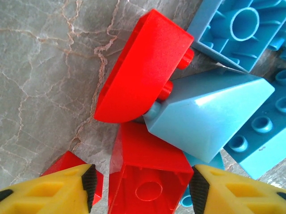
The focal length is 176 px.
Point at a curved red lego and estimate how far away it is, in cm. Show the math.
Position in the image: (143, 67)
Opposite edges: (120, 122), (174, 23)
Size in the image = sqrt((174 - 120)^2 + (122 - 23)^2) = 113 px
Actual size ≈ 4.5 cm
Depth = focal length * actual size / size in the image = 176 * 4.5 / 113 = 7.0 cm
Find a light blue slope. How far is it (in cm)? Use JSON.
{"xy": [210, 116], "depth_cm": 7.9}
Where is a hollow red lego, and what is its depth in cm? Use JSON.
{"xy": [147, 178], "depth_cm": 7.8}
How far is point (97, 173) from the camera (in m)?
0.120
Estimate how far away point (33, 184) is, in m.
0.067
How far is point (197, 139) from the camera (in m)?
0.083
